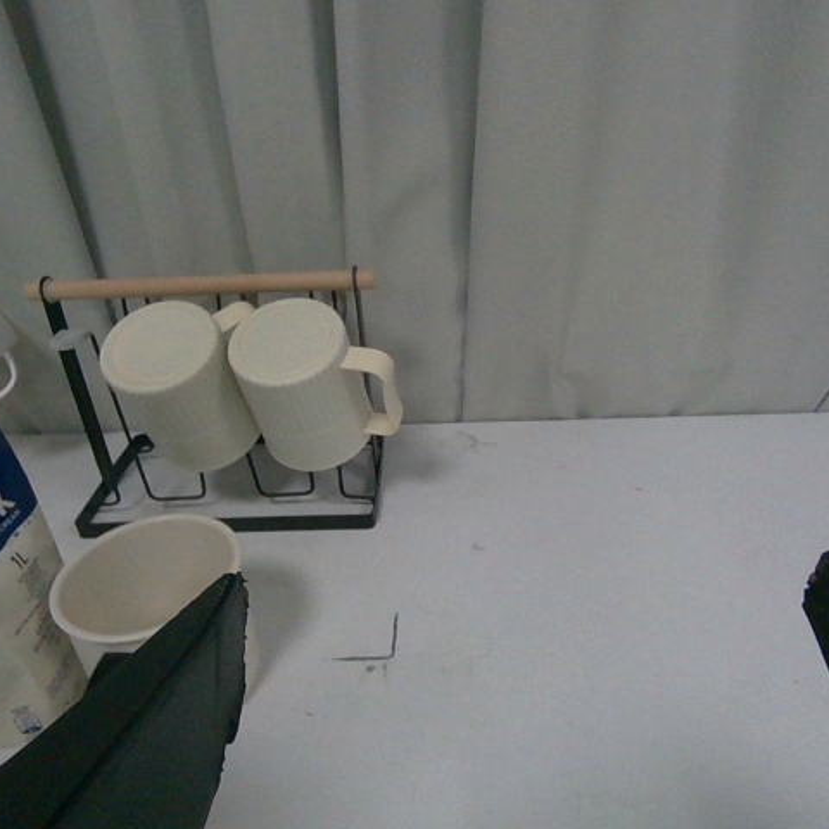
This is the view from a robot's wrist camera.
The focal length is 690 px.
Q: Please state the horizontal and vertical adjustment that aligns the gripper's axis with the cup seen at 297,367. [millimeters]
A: 97 millimeters left / 109 millimeters down.
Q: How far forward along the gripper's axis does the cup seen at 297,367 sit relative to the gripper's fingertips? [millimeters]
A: About 300 millimeters.
